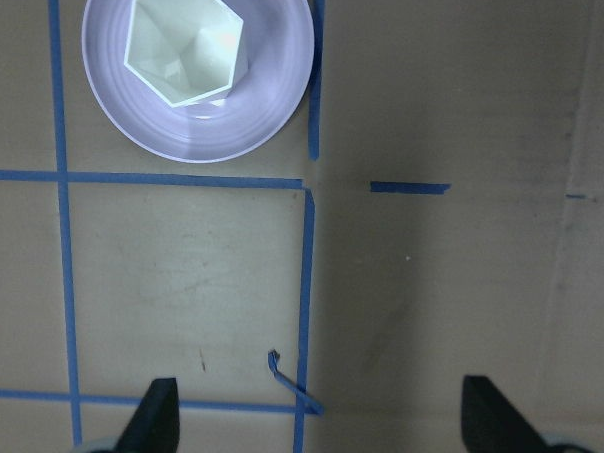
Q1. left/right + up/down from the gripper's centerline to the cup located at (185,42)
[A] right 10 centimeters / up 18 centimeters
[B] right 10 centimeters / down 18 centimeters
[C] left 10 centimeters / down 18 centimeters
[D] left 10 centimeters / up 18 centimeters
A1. [D] left 10 centimeters / up 18 centimeters

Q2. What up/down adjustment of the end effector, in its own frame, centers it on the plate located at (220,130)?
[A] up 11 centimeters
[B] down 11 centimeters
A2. [A] up 11 centimeters

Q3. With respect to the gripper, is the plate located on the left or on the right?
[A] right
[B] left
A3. [B] left

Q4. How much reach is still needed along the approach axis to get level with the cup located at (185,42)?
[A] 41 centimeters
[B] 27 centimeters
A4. [B] 27 centimeters

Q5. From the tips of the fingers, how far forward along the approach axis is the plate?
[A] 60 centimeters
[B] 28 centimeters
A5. [B] 28 centimeters

